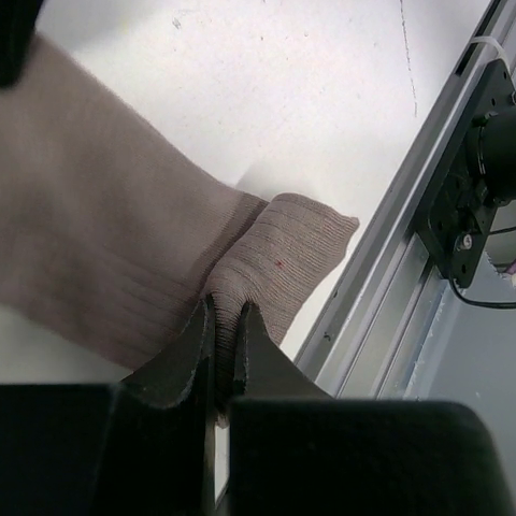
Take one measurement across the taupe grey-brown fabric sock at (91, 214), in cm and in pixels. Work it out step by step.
Physical size ≈ 7.8 cm
Edge pixels: (40, 323), (138, 116)
Apparent size = √((138 - 40)² + (323 - 116)²) = 229 px
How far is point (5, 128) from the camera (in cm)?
11.9
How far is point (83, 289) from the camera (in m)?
0.13
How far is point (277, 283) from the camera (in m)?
0.15
